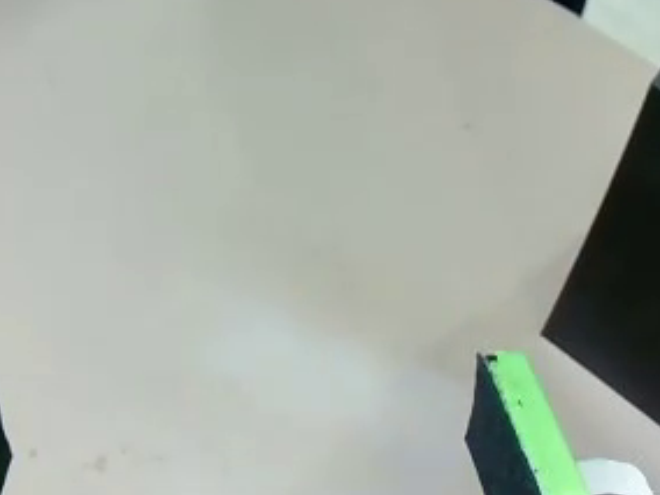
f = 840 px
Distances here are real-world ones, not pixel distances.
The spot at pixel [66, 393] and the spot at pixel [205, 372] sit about 5.4 cm from each other.
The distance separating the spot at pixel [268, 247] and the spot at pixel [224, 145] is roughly 5.7 cm.
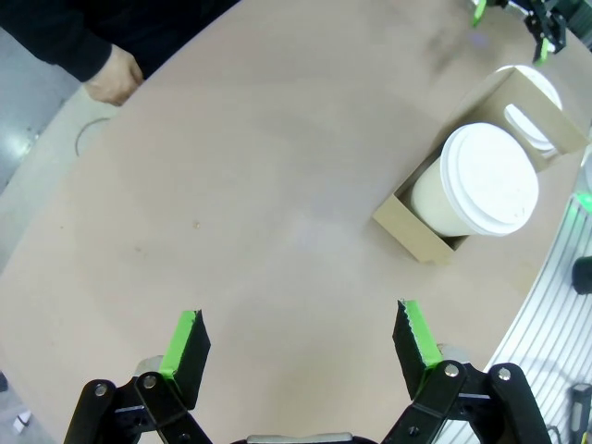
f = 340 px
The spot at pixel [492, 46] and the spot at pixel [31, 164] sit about 195.8 cm from each other.
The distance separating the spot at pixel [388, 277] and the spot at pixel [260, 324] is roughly 15.6 cm.
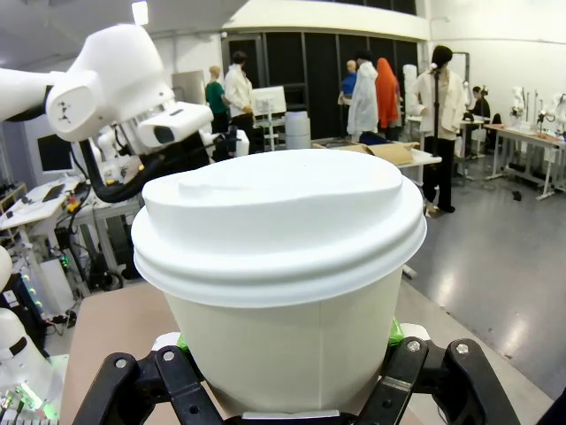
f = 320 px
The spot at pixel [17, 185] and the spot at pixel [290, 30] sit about 583.2 cm from each other.
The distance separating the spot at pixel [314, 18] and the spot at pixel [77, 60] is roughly 674.0 cm.
